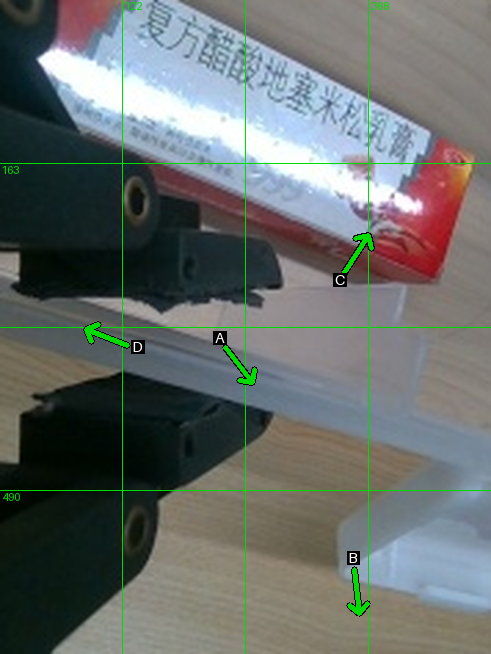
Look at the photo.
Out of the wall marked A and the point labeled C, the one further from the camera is the point labeled C.
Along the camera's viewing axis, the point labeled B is 20.3 centimeters out.
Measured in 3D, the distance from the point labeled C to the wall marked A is 9.1 centimeters.
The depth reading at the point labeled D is 8.1 centimeters.
